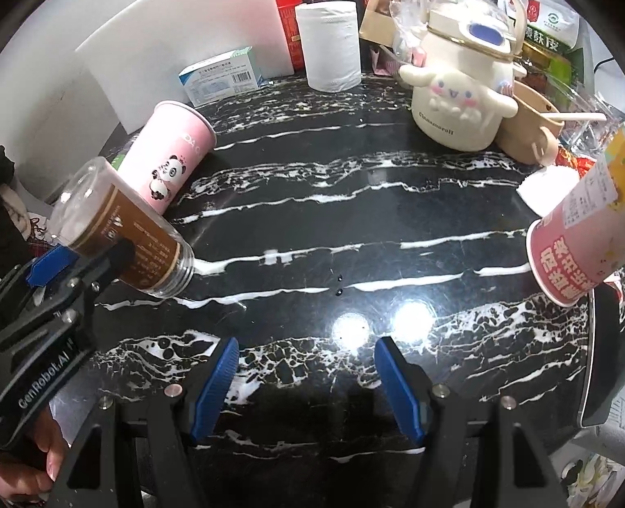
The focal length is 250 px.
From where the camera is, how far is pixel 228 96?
1.118ft

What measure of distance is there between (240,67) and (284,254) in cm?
31.4

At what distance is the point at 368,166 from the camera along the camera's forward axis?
8.84 inches

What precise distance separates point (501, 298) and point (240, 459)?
0.746 feet

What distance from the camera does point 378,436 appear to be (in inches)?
4.97

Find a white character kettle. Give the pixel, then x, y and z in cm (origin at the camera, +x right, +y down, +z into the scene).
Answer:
(458,96), at (11.7, -12.9, 14.7)

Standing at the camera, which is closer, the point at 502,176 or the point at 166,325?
the point at 166,325

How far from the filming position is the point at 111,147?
37.7 centimetres

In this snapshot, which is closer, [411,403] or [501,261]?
[411,403]

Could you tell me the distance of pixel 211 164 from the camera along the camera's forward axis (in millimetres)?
261

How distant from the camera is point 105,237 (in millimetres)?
111

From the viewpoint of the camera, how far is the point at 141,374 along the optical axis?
163 millimetres

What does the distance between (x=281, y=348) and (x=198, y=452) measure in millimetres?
110

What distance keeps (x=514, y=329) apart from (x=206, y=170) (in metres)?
0.33

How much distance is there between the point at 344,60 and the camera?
0.854 ft

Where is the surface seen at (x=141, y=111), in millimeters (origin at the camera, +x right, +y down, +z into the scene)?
(-325, -284, 346)

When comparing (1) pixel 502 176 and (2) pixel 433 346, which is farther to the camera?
(1) pixel 502 176

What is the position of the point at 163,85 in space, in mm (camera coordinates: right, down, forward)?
(-262, -311, 319)
